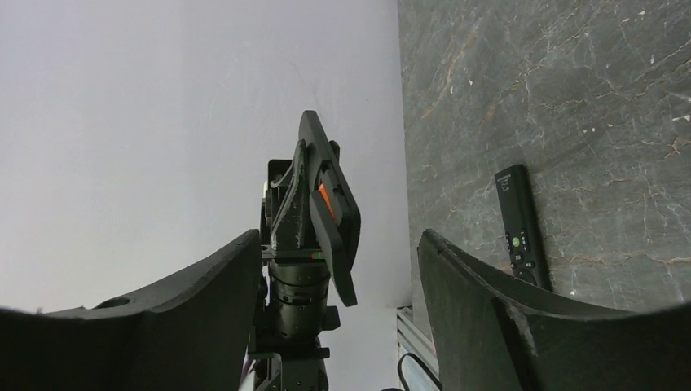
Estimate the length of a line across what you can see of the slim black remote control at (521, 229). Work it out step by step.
Actual span ≈ 3.1 cm
Endpoints: (505, 233), (538, 226)
Span in pixels = √((538 - 505)² + (233 - 226)²) = 34 px
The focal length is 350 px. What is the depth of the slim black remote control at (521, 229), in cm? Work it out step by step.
Depth = focal length · actual span / span in pixels = 350 · 3.1 / 34 = 31.9 cm
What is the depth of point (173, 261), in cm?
65.2
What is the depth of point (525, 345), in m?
0.061
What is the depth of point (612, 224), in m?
0.251
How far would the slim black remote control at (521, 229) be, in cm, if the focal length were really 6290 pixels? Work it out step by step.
Depth = focal length · actual span / span in pixels = 6290 · 3.1 / 34 = 573.5 cm
